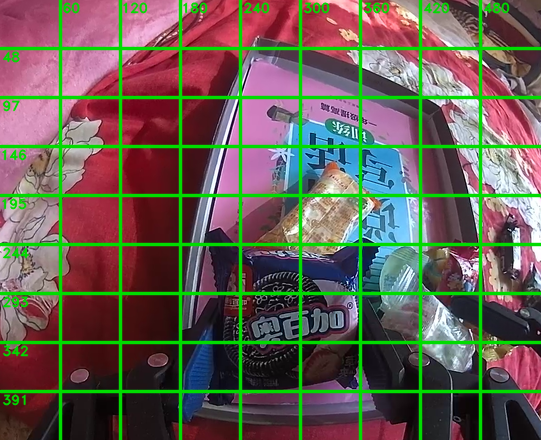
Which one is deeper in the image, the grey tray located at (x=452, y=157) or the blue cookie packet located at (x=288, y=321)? the grey tray
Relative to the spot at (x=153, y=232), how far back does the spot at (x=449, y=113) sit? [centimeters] 14.6 cm
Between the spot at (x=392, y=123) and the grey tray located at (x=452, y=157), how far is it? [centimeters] 7.5 cm
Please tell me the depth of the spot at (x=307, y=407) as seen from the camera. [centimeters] 14.1 cm
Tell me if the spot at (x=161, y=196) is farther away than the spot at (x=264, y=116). no
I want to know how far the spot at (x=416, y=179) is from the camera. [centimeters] 24.4 cm
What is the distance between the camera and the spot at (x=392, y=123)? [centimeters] 26.6 cm
